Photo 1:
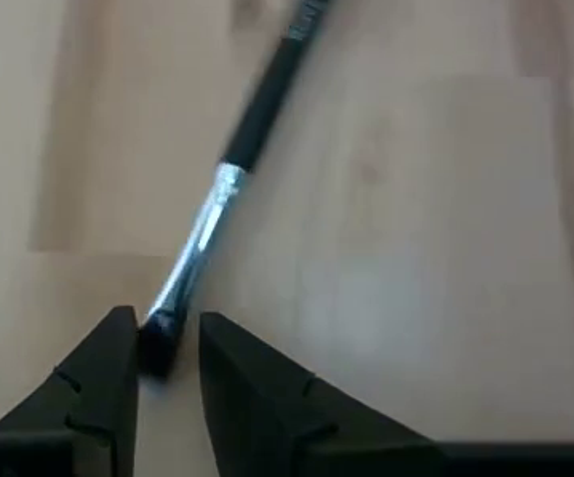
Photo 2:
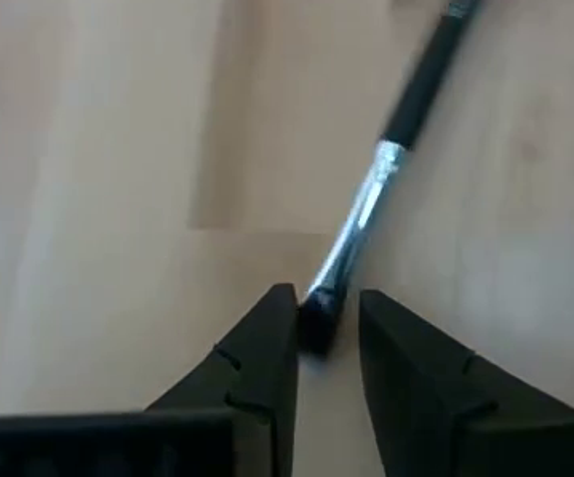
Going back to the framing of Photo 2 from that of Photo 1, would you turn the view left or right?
Left
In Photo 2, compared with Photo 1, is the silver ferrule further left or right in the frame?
Right
